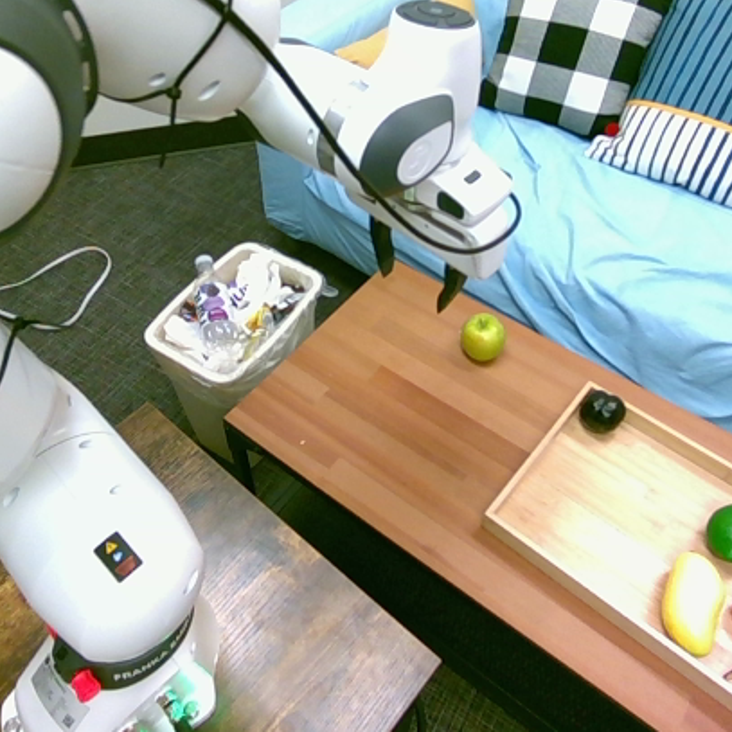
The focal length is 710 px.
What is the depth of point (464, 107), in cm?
64.4
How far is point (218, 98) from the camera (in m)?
0.407
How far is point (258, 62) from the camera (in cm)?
39.9
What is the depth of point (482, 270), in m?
0.731
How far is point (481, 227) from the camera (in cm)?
69.4
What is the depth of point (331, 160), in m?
0.612
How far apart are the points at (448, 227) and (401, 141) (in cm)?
18.0
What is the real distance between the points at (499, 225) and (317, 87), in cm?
23.3
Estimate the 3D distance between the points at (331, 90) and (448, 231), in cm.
21.2
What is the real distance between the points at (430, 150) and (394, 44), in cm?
9.3
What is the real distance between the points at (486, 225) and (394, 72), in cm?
18.8
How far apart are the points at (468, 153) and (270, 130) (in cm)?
19.7
